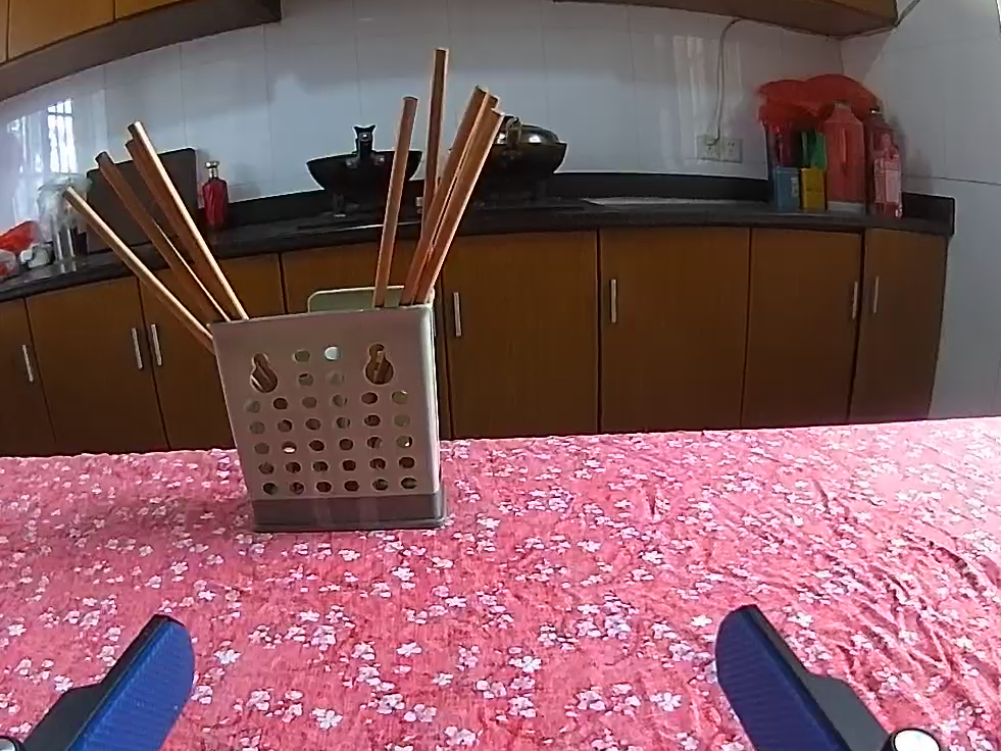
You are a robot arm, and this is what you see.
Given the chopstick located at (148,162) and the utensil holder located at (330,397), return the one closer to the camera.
Closer: the chopstick
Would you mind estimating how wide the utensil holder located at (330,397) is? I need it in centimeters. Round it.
Roughly 13 cm.
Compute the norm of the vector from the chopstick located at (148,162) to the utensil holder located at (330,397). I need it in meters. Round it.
That's roughly 0.17 m.
